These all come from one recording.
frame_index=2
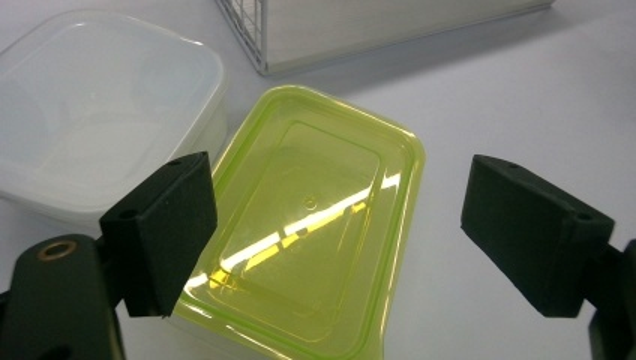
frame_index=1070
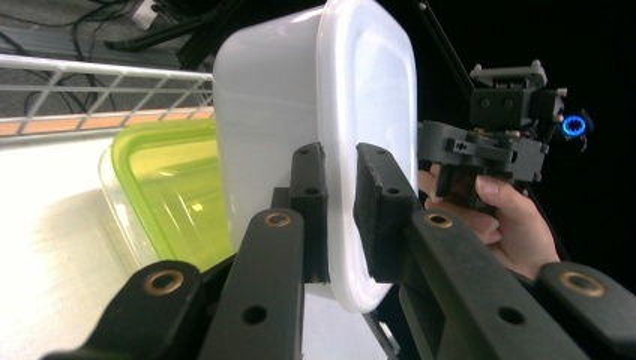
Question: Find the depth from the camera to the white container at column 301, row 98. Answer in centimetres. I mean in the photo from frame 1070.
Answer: Looks like 12.1 centimeters.

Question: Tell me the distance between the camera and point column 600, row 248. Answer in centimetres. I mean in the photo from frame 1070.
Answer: Approximately 104.6 centimeters.

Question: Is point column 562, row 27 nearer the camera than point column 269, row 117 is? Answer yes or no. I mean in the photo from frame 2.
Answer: No

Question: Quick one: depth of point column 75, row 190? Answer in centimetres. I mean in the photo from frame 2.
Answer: 14.4 centimeters.

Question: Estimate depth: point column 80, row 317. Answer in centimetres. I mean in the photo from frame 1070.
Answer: Somewhere near 13.8 centimeters.

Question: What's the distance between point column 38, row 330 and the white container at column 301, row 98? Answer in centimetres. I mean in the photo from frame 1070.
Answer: 13.6 centimeters

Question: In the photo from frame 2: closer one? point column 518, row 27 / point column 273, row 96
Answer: The nearer one is point column 273, row 96.

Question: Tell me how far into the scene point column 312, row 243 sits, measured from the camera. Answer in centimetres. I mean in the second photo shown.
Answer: 8.2 centimeters or so.

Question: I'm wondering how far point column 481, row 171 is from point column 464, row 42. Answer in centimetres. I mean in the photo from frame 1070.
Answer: Roughly 106.0 centimeters.

